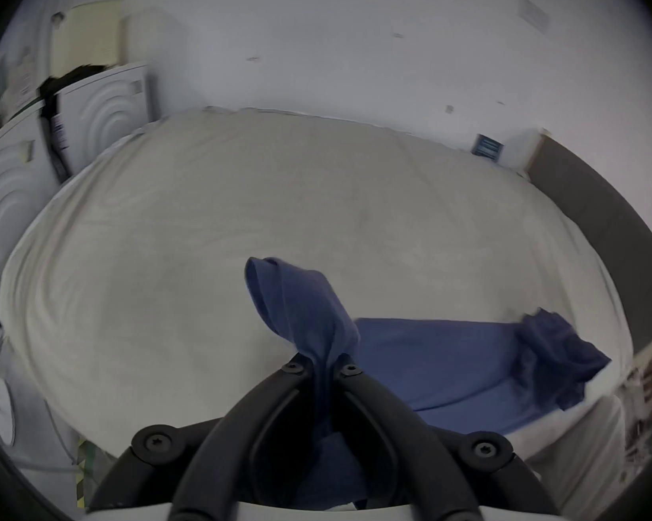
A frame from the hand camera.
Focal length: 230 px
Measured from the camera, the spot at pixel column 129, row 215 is 31.2 cm away.
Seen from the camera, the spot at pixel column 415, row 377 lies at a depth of 20.4 cm.
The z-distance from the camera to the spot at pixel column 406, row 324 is 25.2 cm.
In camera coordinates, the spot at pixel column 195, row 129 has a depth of 61.0 cm.
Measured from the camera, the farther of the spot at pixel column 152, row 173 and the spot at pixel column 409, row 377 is the spot at pixel column 152, row 173.
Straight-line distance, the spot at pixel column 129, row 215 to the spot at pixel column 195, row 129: 48.0 cm.
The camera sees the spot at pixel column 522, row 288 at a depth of 33.1 cm.
